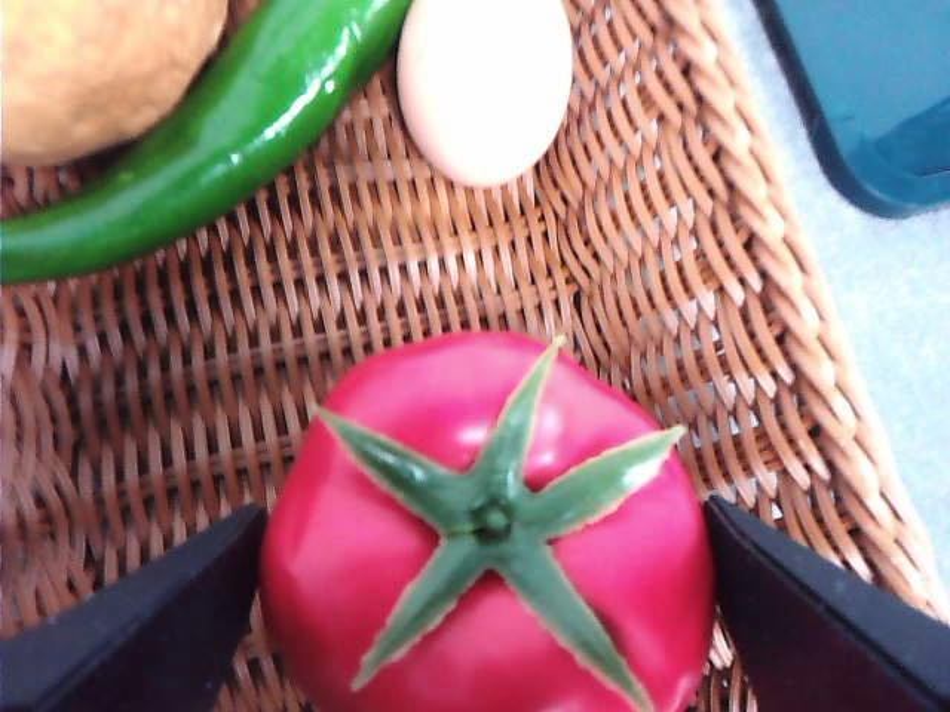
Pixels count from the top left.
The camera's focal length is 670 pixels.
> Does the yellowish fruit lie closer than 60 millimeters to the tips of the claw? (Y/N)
N
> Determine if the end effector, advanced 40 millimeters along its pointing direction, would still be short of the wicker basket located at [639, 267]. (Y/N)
Y
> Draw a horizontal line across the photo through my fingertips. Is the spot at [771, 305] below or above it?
above
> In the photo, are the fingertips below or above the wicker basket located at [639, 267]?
below
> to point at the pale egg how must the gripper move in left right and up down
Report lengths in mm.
2 millimeters to the left / 76 millimeters up
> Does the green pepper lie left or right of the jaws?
left
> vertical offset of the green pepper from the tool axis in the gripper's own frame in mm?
63 millimeters up
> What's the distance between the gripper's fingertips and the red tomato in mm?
around 29 millimeters
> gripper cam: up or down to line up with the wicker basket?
up
